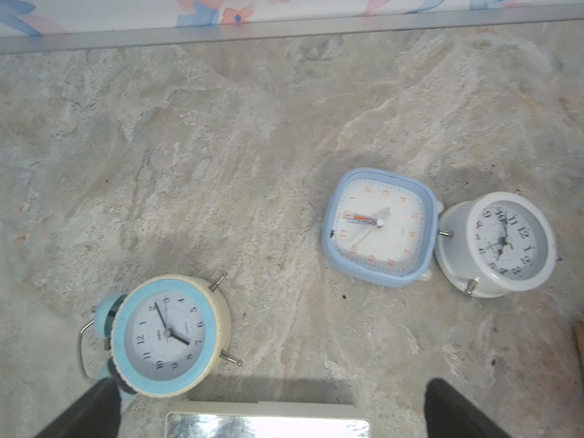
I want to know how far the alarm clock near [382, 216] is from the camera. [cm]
27.5 cm from the camera.
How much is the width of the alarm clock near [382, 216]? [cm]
It measures about 9.1 cm.
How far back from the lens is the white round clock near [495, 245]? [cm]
I'd say 26.8 cm.
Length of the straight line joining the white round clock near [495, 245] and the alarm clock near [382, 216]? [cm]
Looks like 9.9 cm.
